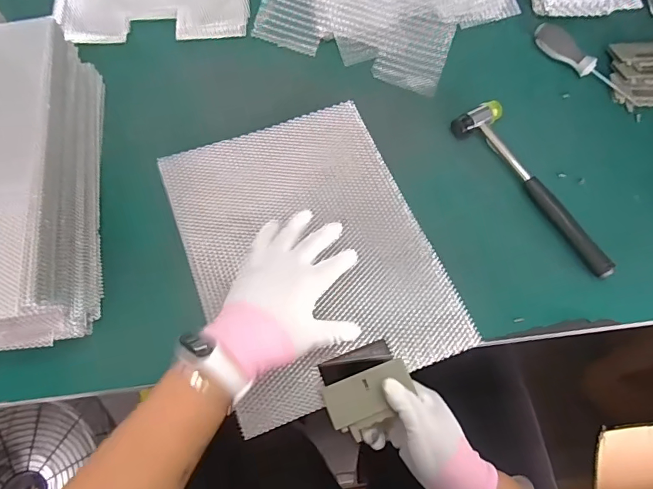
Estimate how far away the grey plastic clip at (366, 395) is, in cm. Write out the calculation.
Edges: (330, 420), (415, 386)
Physical size ≈ 8.8 cm
Size in pixels = √((415 - 330)² + (420 - 386)²) = 92 px
Focal length ≈ 450 px
Depth = focal length · physical size / size in pixels = 450 · 8.8 / 92 = 43.0 cm
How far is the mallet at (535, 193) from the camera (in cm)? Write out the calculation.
Edges: (461, 114), (615, 267)
Physical size ≈ 24.8 cm
Size in pixels = √((615 - 461)² + (267 - 114)²) = 217 px
Depth = focal length · physical size / size in pixels = 450 · 24.8 / 217 = 51.4 cm
